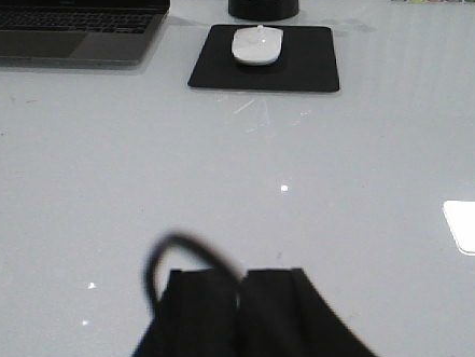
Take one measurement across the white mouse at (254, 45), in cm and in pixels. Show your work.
Real size ≈ 5.6 cm
Edge pixels: (232, 45), (280, 45)
Apparent size = 280 - 232 = 48 px
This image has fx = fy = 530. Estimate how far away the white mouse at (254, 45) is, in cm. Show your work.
Depth = focal length * real size / apparent size = 530 * 5.6 / 48 = 61.8 cm
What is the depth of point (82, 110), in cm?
52.7
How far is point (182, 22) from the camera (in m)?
0.75
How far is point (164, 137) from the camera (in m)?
0.48
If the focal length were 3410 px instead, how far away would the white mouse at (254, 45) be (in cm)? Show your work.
Depth = focal length * real size / apparent size = 3410 * 5.6 / 48 = 397.8 cm
